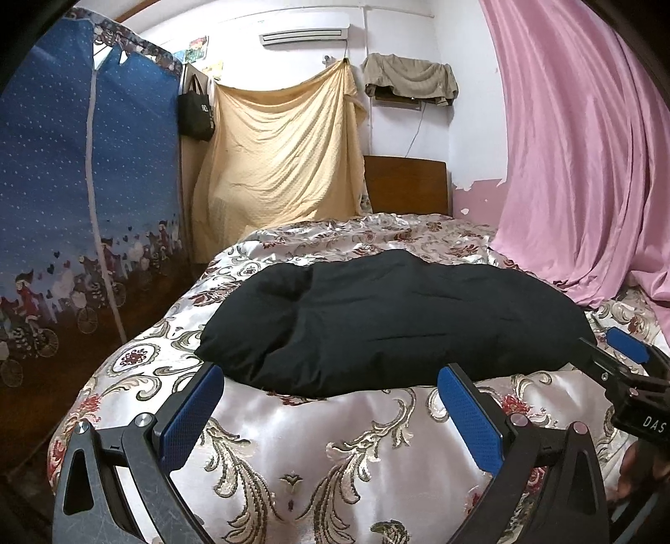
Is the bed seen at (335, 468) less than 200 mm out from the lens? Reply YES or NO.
YES.

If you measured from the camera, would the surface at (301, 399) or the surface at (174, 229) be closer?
surface at (301, 399)

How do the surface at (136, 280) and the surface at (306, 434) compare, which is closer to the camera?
surface at (306, 434)

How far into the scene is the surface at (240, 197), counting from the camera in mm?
1380

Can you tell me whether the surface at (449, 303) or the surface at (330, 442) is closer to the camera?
surface at (330, 442)

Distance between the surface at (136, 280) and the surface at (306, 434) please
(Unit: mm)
1032

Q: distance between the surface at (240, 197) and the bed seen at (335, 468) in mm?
1511

